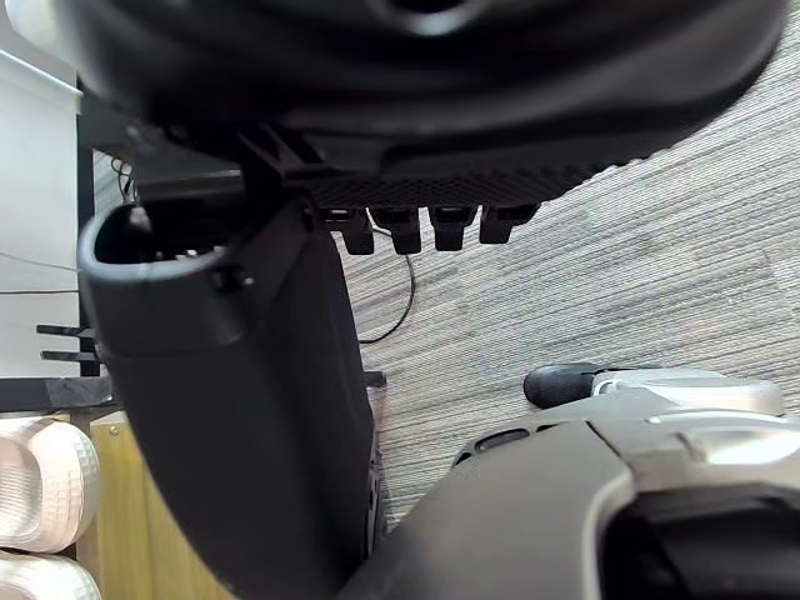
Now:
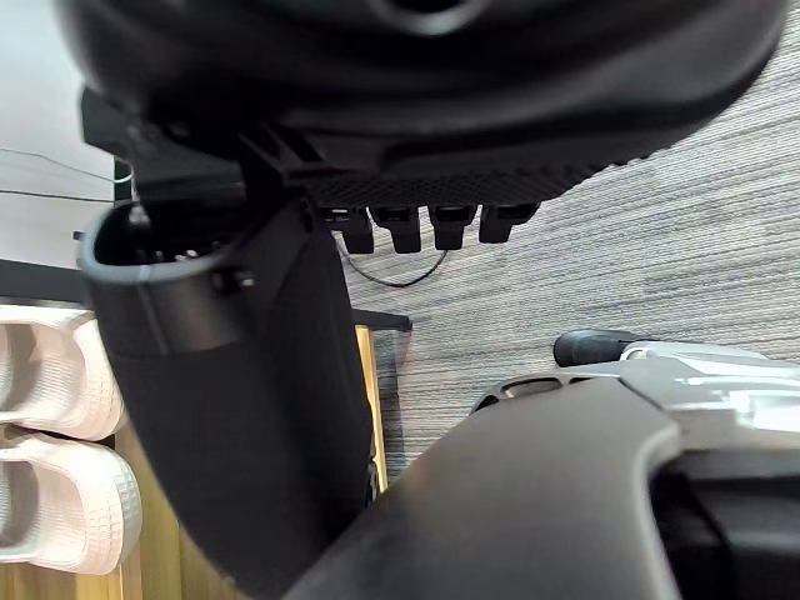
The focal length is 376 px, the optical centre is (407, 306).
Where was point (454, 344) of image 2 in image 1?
[429, 393]
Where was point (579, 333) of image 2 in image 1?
[545, 369]
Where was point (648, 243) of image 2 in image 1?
[592, 278]
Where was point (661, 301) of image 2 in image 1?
[615, 331]
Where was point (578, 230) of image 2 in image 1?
[528, 273]
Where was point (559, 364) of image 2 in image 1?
[530, 401]
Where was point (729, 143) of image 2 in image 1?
[648, 182]
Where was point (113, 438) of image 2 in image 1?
[74, 546]
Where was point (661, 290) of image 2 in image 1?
[613, 320]
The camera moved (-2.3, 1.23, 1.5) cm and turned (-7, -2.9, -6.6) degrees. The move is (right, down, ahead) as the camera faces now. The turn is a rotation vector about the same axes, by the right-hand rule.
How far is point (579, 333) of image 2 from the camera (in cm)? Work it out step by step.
Match in image 1: (545, 369)
Lens distortion: small
With the camera's turn undone = (545, 369) rotated by (7, 2.9, 6.6) degrees = (559, 340)
Disparity in x = 559 - 579 = -20 px
Pixels from centre = 559 - 407 = 152 px
Depth = (focal length · move right - pixels from centre · move ahead) / disparity = (376 · (-2.3) - 152 · 1.5) / (-20) = (-864.8 - 228) / (-20) = -1092.8 / (-20) = 54.6 cm
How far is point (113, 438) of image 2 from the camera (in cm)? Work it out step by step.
Match in image 1: (74, 546)
Lens distortion: small
With the camera's turn undone = (74, 546) rotated by (7, 2.9, 6.6) degrees = (104, 444)
Disparity in x = 104 - 113 = -9 px, too small to triangulate
Depth by eye ≈ 25.3 cm
